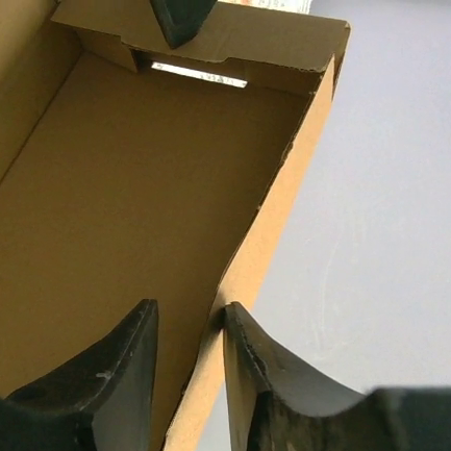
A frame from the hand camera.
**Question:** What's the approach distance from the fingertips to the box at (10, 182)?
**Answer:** 7.1 centimetres

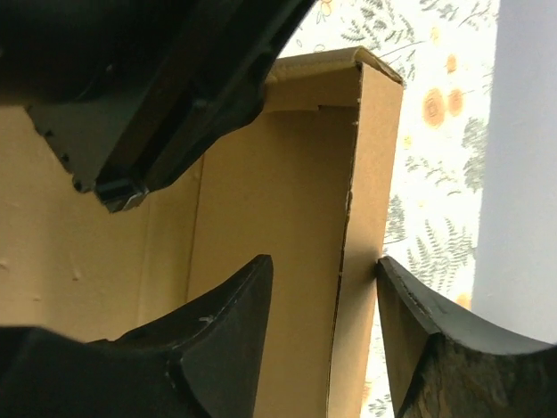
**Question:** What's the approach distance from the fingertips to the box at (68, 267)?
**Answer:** 1.7 centimetres

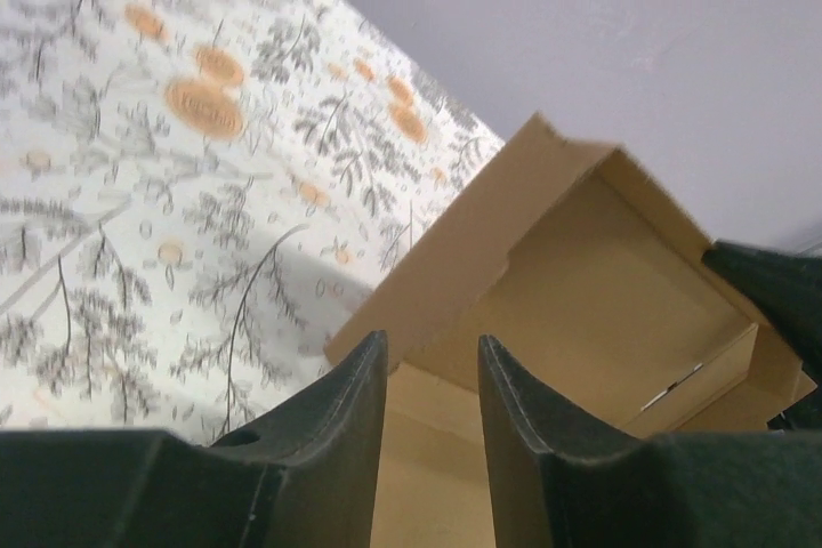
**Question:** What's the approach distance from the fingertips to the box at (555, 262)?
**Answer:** 6.6 centimetres

